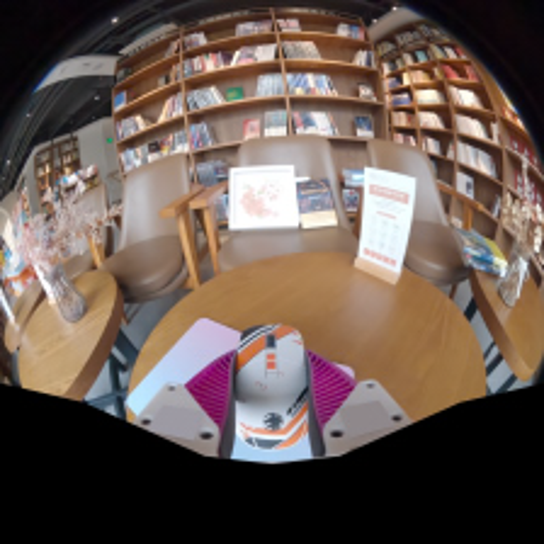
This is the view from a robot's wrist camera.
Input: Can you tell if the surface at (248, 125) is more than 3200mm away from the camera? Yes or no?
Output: No.
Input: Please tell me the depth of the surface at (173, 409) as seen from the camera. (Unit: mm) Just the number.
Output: 72
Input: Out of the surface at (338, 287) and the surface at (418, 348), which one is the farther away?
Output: surface at (338, 287)
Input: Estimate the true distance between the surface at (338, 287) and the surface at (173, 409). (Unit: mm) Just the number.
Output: 366
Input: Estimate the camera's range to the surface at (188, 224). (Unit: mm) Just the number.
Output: 760
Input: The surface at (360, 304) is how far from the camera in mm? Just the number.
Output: 351
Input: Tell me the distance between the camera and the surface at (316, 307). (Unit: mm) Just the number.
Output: 359
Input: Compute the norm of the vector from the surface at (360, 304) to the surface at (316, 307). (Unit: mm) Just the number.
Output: 79
